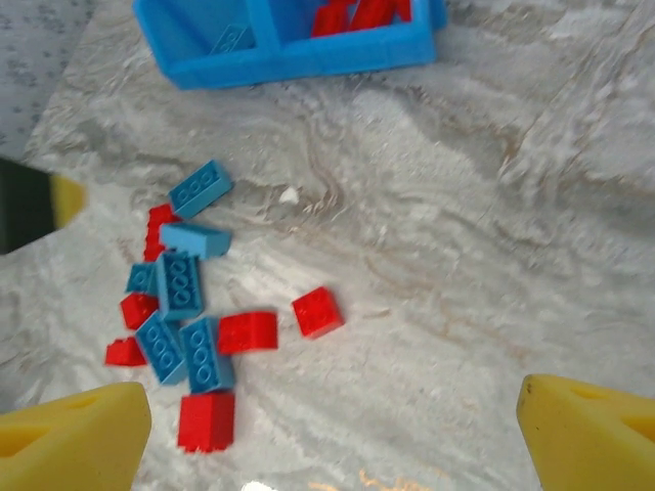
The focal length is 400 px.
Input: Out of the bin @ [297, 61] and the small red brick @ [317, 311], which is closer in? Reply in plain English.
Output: That would be the small red brick.
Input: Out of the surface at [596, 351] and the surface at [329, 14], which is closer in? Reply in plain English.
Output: That would be the surface at [596, 351].
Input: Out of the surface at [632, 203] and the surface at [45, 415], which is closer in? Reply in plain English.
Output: That would be the surface at [45, 415].
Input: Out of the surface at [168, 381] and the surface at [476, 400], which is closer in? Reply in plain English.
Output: That would be the surface at [476, 400].
